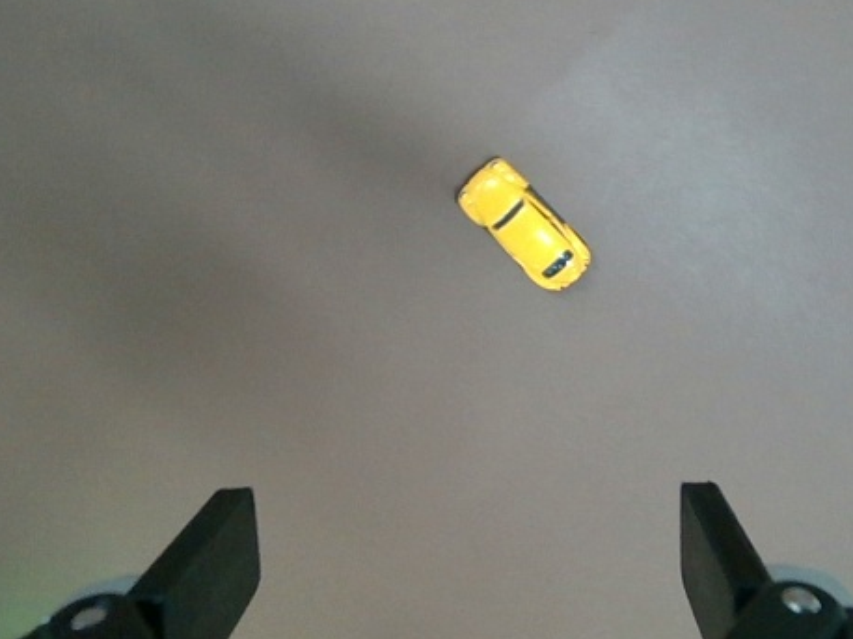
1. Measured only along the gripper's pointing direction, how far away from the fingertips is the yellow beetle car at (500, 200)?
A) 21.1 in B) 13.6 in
B
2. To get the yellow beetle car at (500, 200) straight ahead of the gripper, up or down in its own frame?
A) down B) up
B
